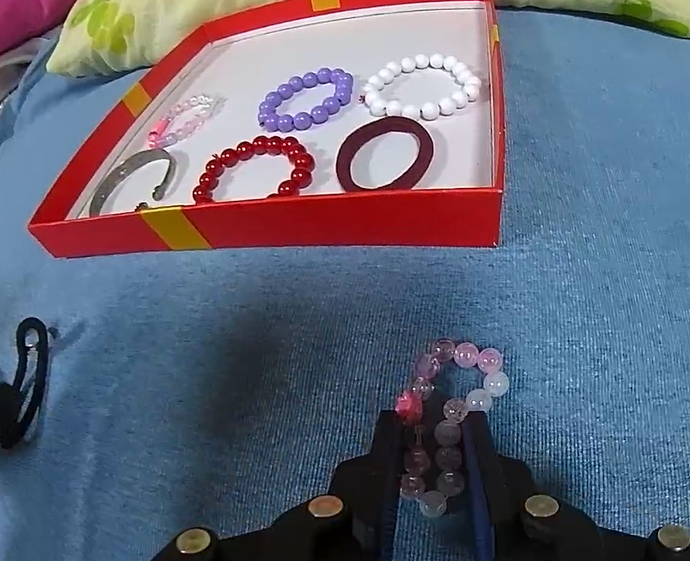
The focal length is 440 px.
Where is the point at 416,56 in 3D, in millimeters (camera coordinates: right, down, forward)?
(38, -139, 242)

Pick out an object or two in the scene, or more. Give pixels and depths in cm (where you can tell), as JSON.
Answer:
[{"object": "tie", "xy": [27, 377]}, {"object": "red box", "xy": [278, 229], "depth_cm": 17.4}, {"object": "pink bead bracelet", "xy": [456, 377]}]

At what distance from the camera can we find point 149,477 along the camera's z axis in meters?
0.138

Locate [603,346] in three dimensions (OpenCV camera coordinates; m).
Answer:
(0.085, 0.022, 0.124)

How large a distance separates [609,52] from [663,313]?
0.225 meters

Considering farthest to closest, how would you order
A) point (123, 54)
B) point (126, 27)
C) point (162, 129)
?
point (123, 54) > point (126, 27) > point (162, 129)

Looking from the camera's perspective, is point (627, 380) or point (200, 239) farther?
point (200, 239)

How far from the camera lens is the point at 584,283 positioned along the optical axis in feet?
0.462

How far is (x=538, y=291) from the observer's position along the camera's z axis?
0.143m

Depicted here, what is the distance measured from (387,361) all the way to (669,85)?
0.261 meters

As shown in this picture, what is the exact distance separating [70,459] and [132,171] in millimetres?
181

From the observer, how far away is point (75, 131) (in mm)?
371

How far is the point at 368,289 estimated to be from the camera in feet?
0.528

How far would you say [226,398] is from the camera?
0.149 m

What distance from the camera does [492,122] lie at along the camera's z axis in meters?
0.192

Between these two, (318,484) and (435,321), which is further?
(435,321)

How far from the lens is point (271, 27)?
35.0cm

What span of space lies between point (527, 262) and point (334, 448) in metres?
0.096
